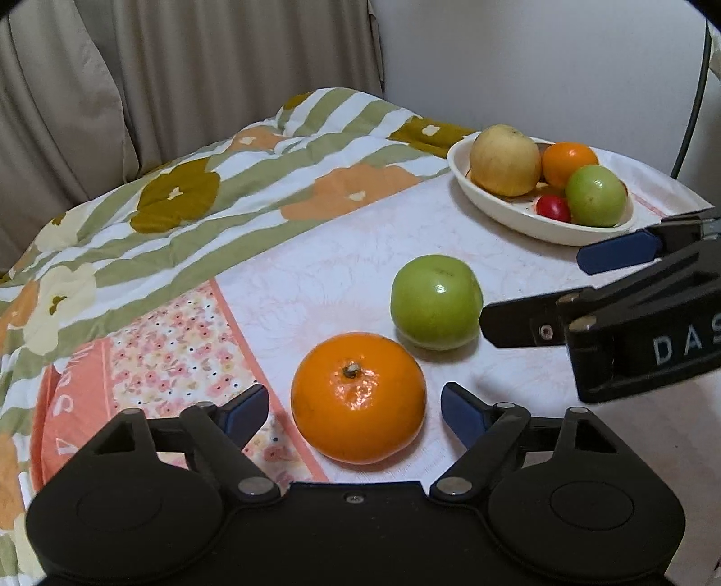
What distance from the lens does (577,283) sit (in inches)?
8.40

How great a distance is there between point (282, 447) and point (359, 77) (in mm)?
1487

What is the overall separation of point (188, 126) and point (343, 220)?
1.073 meters

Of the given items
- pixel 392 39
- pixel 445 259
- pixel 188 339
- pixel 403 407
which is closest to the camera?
pixel 403 407

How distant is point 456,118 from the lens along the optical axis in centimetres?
104.0

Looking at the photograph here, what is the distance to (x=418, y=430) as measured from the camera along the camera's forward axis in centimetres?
14.4

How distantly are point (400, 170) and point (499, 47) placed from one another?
60.3 cm

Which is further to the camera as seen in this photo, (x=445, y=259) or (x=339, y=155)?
(x=339, y=155)

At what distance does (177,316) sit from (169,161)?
3.542ft

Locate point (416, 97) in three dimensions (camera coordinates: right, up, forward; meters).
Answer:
(0.248, 0.864, 1.130)

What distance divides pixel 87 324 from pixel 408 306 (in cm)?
63.5

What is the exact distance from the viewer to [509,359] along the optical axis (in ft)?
0.596

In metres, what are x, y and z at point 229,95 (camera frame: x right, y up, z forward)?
(-0.461, 0.800, 0.987)

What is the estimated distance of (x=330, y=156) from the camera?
0.733m

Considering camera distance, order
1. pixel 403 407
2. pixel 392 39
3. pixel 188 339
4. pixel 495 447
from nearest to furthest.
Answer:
pixel 495 447 < pixel 403 407 < pixel 188 339 < pixel 392 39

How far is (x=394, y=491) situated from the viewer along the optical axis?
62mm

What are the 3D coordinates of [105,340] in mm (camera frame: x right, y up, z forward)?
(-209, -23, 224)

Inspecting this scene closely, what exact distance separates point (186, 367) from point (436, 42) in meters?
1.261

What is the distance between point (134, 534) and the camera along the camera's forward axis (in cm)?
3.9

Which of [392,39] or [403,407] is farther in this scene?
[392,39]

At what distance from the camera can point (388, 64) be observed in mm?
1121

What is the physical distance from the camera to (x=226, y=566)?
1.53 inches

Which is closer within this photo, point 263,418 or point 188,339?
point 263,418
